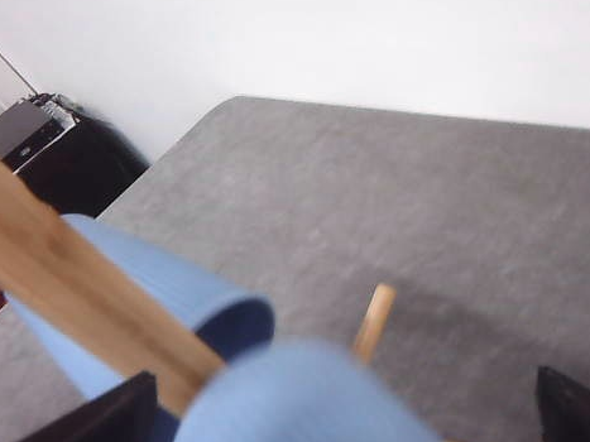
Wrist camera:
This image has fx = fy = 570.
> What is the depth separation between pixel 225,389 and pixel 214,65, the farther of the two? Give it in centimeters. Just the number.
68.1
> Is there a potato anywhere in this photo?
No
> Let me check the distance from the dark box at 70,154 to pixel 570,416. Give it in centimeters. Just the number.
127.5
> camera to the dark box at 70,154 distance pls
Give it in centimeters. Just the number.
125.3
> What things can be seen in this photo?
Blue curved objects, wooden pieces, grey surface, black box-like object, pale wall, dark gripper tips
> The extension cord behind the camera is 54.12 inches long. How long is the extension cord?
The extension cord is 54.12 inches long.
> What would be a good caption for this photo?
Blue curved objects and wooden pieces in front of a gripper over a grey surface.
